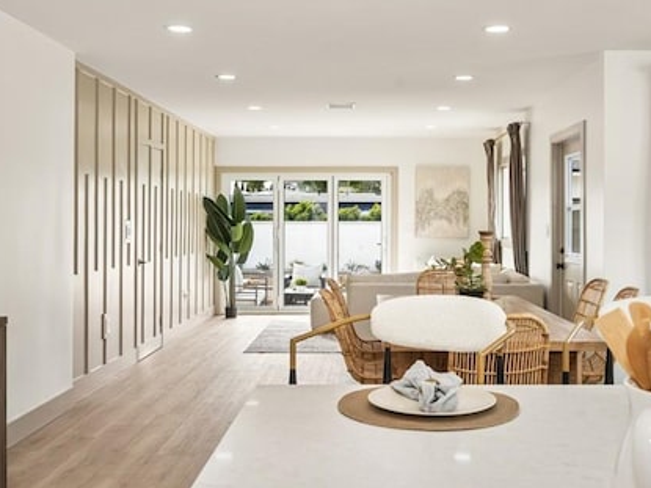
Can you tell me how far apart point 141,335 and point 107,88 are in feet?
7.87

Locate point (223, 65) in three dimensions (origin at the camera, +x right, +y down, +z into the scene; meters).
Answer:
(-0.79, -1.39, 6.00)

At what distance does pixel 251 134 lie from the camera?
1083 cm

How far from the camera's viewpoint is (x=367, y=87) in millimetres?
6912

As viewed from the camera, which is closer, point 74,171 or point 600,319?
point 600,319

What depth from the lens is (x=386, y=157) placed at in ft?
36.6

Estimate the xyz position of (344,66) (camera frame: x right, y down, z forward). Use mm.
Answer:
(149, -1389, 5982)

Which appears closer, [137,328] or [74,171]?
[74,171]

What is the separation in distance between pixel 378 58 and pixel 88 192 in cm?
244

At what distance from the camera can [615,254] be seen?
17.6ft

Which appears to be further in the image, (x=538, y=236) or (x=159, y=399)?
(x=538, y=236)

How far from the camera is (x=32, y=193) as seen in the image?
193 inches

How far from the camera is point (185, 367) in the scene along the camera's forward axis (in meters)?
7.08

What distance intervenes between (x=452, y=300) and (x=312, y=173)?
932cm

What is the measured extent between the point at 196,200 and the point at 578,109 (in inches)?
221

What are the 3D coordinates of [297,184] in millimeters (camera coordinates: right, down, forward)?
(-410, -882, 11367)

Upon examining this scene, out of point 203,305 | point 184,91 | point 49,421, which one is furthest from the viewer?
point 203,305

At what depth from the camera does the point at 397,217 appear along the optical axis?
11.1m

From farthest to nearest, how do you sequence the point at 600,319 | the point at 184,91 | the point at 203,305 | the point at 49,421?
the point at 203,305, the point at 184,91, the point at 49,421, the point at 600,319

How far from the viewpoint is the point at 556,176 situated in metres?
7.01

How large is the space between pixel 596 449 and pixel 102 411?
4.74 m

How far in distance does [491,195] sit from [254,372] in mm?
4812

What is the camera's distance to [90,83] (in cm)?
612
